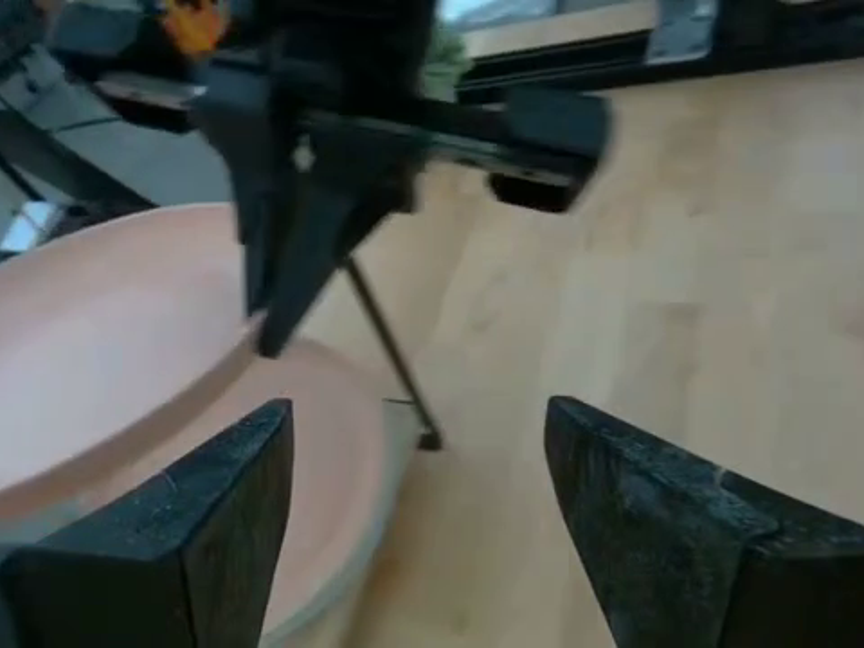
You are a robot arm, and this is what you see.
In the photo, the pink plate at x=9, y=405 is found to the left of the gripper.
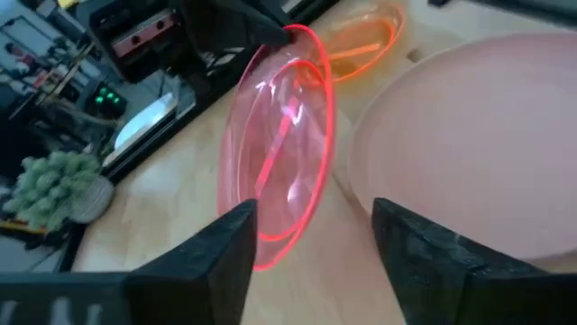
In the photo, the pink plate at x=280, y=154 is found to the left of the gripper.
